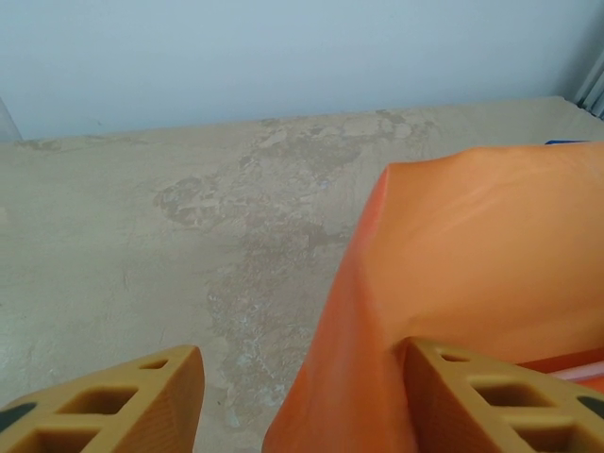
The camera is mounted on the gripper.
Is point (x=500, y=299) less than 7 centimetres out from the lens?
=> No.
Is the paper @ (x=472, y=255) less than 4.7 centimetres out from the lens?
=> No.
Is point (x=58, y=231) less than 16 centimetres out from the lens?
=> No.
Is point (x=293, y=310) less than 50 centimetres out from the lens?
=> Yes.
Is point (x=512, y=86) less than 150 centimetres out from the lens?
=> Yes.
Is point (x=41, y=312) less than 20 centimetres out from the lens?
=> No.
